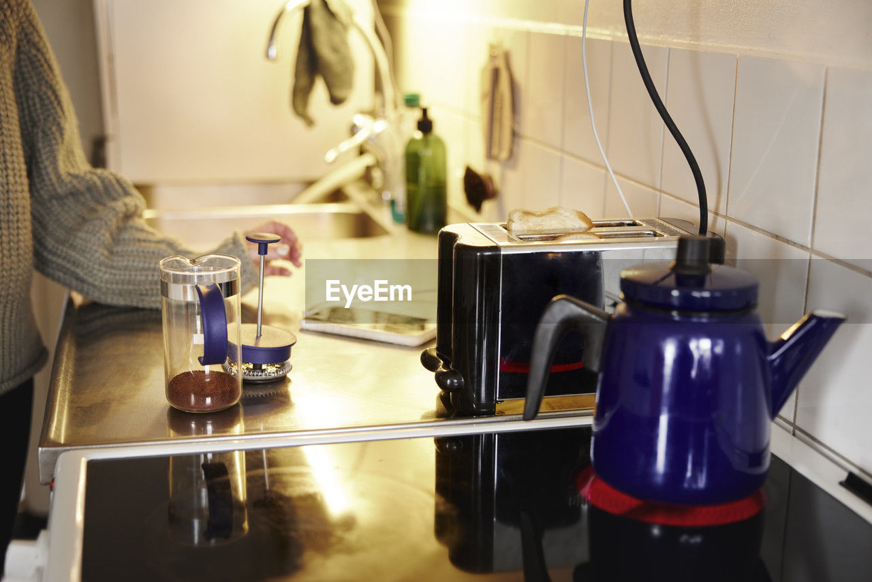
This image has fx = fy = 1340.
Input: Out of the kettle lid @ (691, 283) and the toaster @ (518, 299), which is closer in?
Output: the kettle lid
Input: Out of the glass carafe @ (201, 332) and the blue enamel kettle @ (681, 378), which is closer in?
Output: the blue enamel kettle
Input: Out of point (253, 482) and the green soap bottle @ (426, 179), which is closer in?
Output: point (253, 482)
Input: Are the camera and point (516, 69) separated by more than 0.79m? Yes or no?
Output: yes
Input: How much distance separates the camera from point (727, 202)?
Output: 137.4cm
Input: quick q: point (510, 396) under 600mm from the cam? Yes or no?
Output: no
